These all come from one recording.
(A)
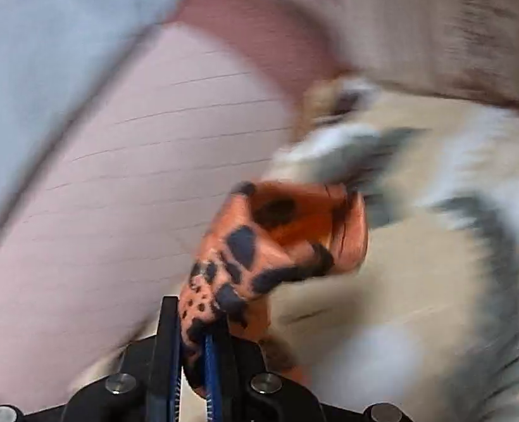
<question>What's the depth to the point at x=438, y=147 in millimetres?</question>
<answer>286 mm.</answer>
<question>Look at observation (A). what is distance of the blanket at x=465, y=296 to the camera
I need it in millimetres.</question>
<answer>209 mm.</answer>
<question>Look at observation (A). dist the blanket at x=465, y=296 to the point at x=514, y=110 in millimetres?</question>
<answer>150 mm.</answer>
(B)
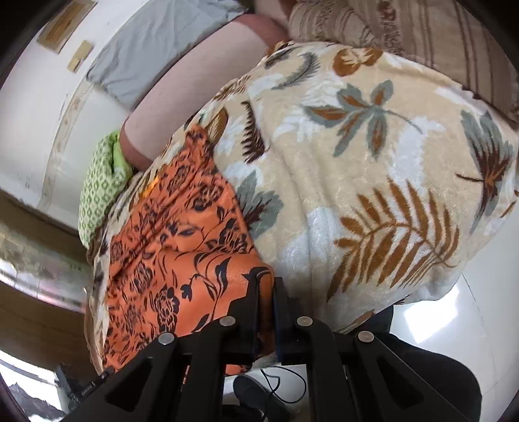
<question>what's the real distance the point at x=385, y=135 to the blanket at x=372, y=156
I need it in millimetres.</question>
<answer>33 mm.</answer>
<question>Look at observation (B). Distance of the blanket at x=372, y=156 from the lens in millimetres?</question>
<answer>165 mm.</answer>
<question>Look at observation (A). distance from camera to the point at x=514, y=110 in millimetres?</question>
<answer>248 mm.</answer>
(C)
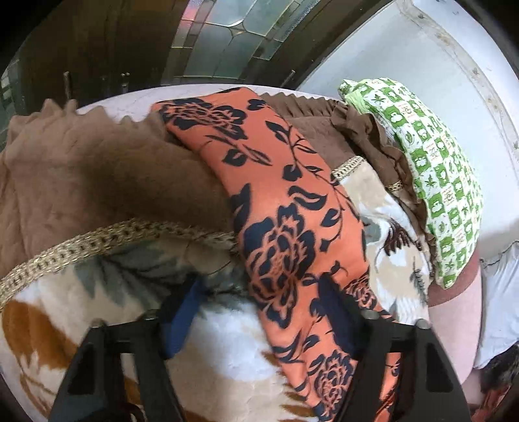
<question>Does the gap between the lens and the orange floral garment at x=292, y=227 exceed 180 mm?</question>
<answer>Nope.</answer>
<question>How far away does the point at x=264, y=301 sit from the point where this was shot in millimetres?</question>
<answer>113 mm.</answer>
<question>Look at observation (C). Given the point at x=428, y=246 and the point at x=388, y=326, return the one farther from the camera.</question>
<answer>The point at x=428, y=246.</answer>
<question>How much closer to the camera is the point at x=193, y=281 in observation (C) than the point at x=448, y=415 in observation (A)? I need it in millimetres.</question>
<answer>77 mm.</answer>
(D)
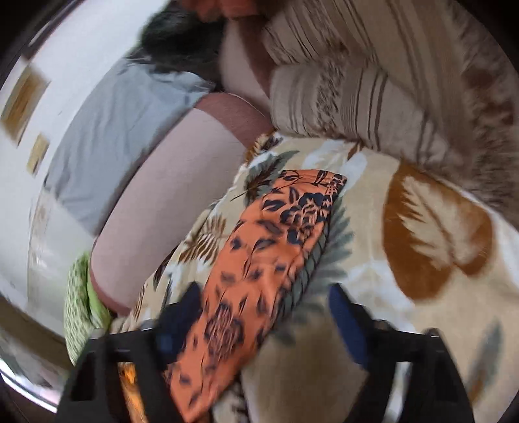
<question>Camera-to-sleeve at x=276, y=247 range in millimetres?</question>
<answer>214 mm.</answer>
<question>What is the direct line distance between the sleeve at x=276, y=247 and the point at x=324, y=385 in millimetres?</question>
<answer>146 mm.</answer>
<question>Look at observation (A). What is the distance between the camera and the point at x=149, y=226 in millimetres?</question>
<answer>450 mm.</answer>
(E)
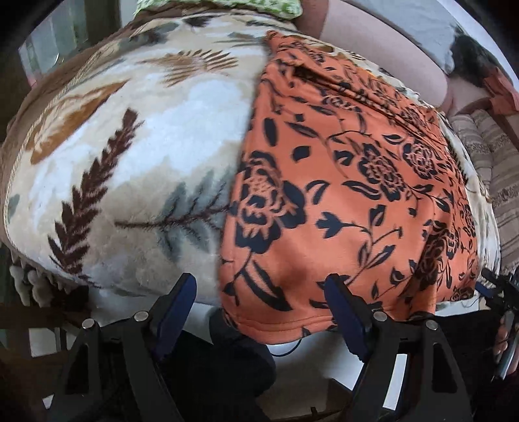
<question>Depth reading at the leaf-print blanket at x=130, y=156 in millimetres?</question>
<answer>130 mm.</answer>
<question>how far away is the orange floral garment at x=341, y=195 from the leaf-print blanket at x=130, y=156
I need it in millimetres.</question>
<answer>173 mm.</answer>
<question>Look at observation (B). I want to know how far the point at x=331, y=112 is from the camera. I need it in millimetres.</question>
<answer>215 mm.</answer>
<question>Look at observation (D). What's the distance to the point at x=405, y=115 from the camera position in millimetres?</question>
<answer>155 mm.</answer>
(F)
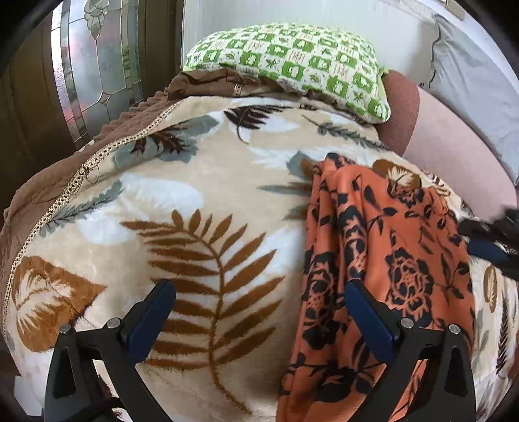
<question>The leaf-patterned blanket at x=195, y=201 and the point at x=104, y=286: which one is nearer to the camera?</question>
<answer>The point at x=104, y=286.</answer>
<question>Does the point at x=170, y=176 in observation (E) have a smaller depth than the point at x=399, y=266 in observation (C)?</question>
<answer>Yep.</answer>
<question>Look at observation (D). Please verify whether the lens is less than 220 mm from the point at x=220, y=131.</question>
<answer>Nope.</answer>
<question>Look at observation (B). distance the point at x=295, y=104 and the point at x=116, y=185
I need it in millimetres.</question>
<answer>743 mm.</answer>
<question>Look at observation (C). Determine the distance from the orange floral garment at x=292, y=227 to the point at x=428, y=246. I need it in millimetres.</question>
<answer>384 mm.</answer>
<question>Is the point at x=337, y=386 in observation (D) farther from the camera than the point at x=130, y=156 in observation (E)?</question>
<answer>Nope.</answer>
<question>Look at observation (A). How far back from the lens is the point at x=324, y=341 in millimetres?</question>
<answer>259 mm.</answer>
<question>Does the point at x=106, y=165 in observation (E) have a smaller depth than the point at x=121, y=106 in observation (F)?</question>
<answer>Yep.</answer>
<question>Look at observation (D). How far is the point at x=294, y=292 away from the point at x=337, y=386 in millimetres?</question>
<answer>101 mm.</answer>
